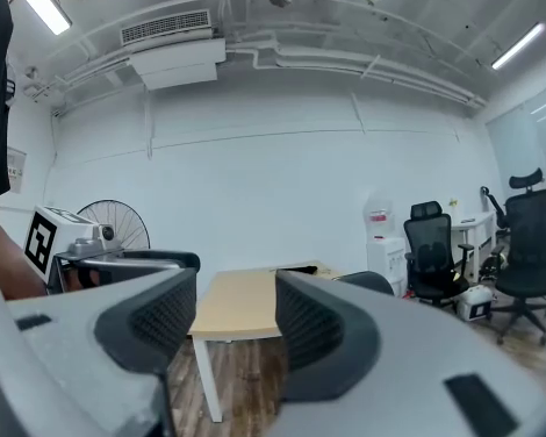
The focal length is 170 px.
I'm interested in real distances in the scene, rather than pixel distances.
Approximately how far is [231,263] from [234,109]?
1.712 meters

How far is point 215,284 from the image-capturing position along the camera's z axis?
1364 millimetres

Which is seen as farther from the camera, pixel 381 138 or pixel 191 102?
pixel 381 138

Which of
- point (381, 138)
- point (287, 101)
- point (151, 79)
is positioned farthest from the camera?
point (381, 138)

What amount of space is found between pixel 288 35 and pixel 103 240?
9.414ft

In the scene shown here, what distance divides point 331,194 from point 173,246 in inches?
69.91

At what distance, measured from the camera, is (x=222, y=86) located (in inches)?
67.74

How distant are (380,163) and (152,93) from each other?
10.087ft

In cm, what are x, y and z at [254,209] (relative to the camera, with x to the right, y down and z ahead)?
(-18.1, -8.6, 178.3)

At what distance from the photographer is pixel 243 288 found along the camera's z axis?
1268 mm

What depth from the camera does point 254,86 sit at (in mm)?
1802

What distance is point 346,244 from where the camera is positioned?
195.9cm

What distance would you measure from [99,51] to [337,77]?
3172 mm

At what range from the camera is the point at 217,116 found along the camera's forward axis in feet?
5.607

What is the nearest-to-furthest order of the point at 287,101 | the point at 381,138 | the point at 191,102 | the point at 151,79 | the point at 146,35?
the point at 146,35, the point at 151,79, the point at 191,102, the point at 287,101, the point at 381,138

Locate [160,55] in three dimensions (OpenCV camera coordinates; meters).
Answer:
(-1.006, -1.537, 0.997)

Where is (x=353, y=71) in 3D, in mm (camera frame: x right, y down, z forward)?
(1078, -1700, 1653)

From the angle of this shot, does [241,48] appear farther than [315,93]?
No

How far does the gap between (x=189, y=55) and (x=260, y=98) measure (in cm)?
95.5

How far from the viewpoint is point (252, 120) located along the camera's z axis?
1784 millimetres

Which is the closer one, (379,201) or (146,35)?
(146,35)

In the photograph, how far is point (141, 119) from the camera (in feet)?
4.985

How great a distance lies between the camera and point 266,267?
177.9 cm
